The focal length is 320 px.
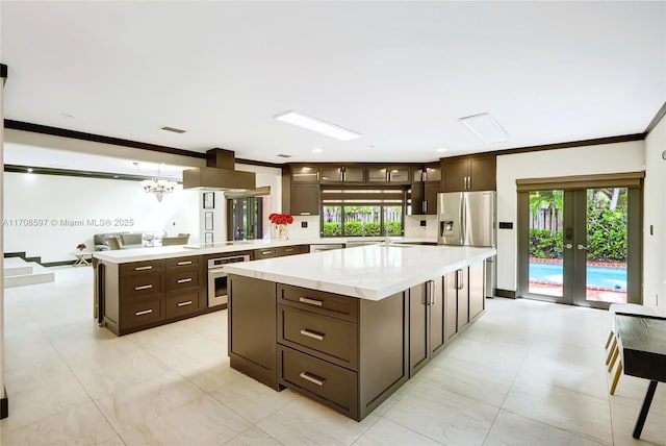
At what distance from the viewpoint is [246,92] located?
2.76 metres

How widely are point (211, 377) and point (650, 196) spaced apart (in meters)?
5.15

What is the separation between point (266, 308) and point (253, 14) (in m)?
1.90

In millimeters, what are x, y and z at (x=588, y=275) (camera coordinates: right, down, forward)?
(3718, 765, 4699)

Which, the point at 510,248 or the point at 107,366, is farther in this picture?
the point at 510,248

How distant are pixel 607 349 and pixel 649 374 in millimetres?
1952

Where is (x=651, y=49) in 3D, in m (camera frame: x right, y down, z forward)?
(2.05, -1.12, 2.08)

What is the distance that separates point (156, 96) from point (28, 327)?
3299mm

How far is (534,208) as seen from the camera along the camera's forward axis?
16.8 ft

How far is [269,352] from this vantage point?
8.03 feet

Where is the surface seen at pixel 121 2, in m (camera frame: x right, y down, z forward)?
(-1.05, -1.09, 1.60)

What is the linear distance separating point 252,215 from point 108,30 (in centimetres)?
708

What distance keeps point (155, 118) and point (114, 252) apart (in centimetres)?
177

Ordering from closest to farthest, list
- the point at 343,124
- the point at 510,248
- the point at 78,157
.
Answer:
the point at 343,124 → the point at 510,248 → the point at 78,157

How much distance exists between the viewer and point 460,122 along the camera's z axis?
11.9 feet

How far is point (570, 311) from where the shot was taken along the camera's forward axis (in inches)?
178

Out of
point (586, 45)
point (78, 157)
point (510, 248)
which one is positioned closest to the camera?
point (586, 45)

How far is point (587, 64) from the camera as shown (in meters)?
2.26

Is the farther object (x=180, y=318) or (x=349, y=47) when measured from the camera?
(x=180, y=318)

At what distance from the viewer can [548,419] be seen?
206 cm

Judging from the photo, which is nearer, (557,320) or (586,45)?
(586,45)

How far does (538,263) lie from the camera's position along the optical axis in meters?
5.12

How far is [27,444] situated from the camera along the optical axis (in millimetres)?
1837
